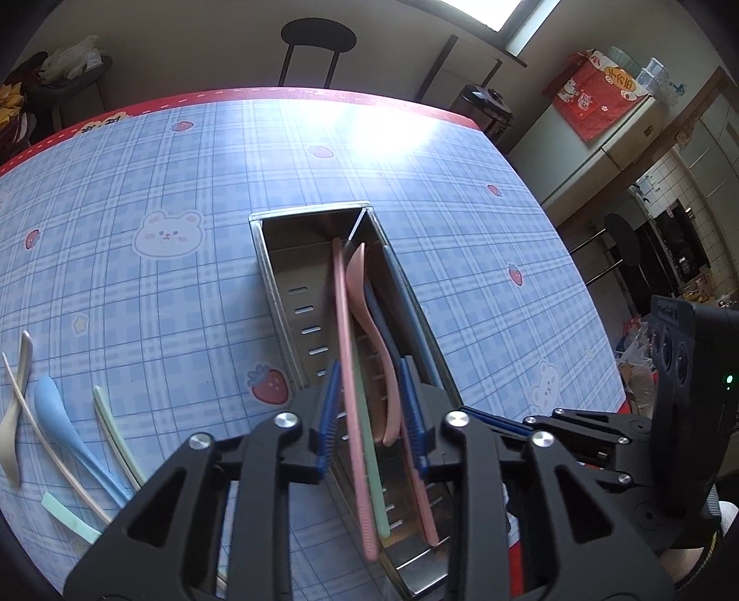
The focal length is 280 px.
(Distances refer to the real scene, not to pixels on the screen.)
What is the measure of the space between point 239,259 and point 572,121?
5.998 feet

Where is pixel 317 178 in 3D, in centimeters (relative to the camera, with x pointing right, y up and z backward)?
(-5.4, 12.2, -27.4)

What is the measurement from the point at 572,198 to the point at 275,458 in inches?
79.68

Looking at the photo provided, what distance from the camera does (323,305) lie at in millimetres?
215

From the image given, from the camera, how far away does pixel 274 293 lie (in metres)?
0.164

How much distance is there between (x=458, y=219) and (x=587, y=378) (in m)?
0.290

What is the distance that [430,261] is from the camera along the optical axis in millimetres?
277

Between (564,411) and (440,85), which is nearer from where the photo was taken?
(564,411)

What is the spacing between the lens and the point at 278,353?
18.9cm

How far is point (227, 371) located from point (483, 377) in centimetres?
21.4

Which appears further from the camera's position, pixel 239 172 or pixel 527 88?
pixel 527 88

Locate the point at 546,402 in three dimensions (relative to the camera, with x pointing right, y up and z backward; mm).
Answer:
(197, -117, -256)

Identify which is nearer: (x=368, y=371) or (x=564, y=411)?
(x=564, y=411)

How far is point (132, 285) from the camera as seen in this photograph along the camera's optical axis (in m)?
0.164

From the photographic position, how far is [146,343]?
154mm

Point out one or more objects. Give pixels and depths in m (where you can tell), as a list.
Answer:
- steel tray [287,296]
- worktop [139,185]: 0.196 m
- light blue spoon [60,416]
- beige spoon [14,416]
- pink chopstick [348,370]
- pink spoon [356,283]: 0.214 m

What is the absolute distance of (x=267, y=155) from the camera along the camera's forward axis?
0.266m

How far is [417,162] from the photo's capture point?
352mm
